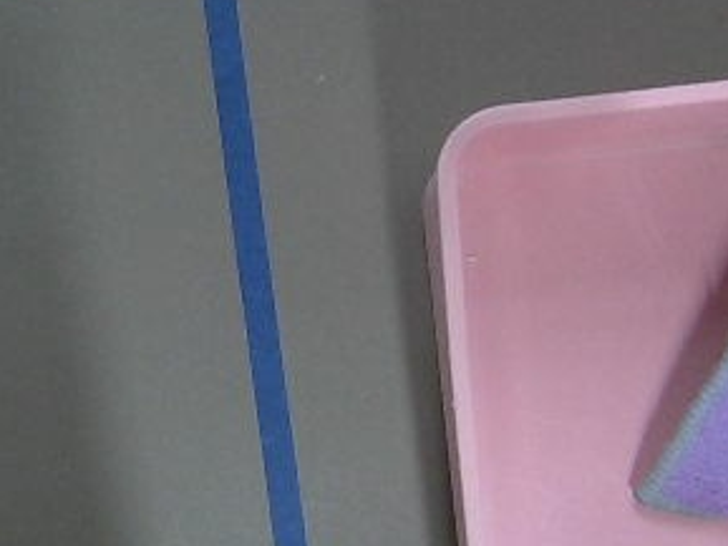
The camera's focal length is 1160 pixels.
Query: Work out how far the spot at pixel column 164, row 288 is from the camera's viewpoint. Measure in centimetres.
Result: approximately 35.9 cm
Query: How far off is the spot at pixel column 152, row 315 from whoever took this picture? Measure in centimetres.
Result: approximately 35.9 cm
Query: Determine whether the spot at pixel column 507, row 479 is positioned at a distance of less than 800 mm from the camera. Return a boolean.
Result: true
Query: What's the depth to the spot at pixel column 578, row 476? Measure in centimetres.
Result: approximately 37.0 cm
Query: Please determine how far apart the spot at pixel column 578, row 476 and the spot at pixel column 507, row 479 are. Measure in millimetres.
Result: approximately 22 mm
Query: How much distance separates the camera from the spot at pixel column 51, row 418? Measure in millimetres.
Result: approximately 358 mm
